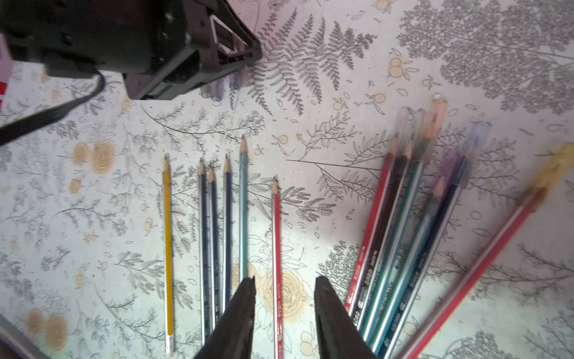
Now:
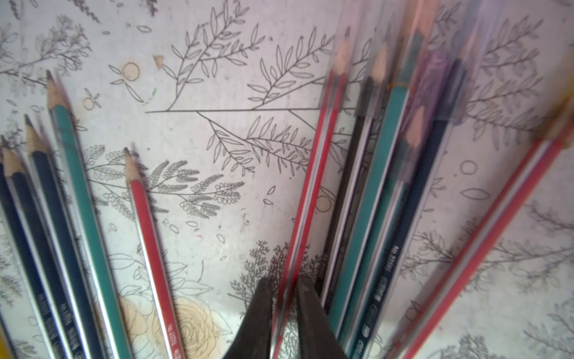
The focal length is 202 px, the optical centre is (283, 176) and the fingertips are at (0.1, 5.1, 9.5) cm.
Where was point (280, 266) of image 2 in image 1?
[352, 259]
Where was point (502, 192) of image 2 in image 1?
[496, 232]
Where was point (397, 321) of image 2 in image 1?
[427, 308]
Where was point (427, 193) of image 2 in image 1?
[445, 224]
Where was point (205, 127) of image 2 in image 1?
[318, 172]
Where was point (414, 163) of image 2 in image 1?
[438, 206]
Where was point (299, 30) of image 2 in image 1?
[376, 130]
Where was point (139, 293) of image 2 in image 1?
[260, 262]
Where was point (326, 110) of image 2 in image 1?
[385, 171]
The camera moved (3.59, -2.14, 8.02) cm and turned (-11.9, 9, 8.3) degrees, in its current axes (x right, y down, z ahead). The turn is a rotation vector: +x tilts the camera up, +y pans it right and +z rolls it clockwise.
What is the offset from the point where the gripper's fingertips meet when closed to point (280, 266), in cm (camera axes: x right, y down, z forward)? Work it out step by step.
Match in image 1: (352, 259)
Lens distortion: small
Corrected for the turn = (352, 259) rotated by (11.9, -9, -8.3) degrees = (323, 204)
Shift in y = 204 − 266 = -62 px
Pixels from centre = 204 − 176 = 28 px
Depth = (focal length × move down − pixels from centre × move ahead) / shift = (202 × (-2.14) − 28 × 8.02) / (-62) = (-432.28 − 224.56) / (-62) = -656.84 / (-62) = 10.6 cm
Right of the camera ≈ -0.1 cm
Down from the camera ≈ 4.4 cm
Offset = (right, down, depth) − fingertips = (-0.1, 4.4, 10.6) − (0.1, 5.1, 9.5) = (-0.2, -0.7, 1.1) cm
Is that point where the fingertips would close? maybe
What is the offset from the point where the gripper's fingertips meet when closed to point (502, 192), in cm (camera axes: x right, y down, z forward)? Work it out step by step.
Match in image 1: (496, 232)
Lens distortion: small
Corrected for the turn = (496, 232) rotated by (11.9, -9, -8.3) degrees = (437, 160)
Shift in x = 437 − 502 = -65 px
Pixels from centre = 437 − 283 = 154 px
Depth = (focal length × move right − pixels from centre × move ahead) / shift = (202 × 3.59 − 154 × 8.02) / (-65) = (725.18 − 1235.08) / (-65) = -509.9 / (-65) = 7.8 cm
Right of the camera = (x − centre x) × depth / focal length = (502 − 283) × 7.8 / 202 = 8.5 cm
Down from the camera = (y − centre y) × depth / focal length = (192 − 176) × 7.8 / 202 = 0.6 cm
Offset = (right, down, depth) − fingertips = (8.5, 0.6, 7.8) − (0.1, 5.1, 9.5) = (8.4, -4.5, -1.7) cm
Is that point where the fingertips would close? no
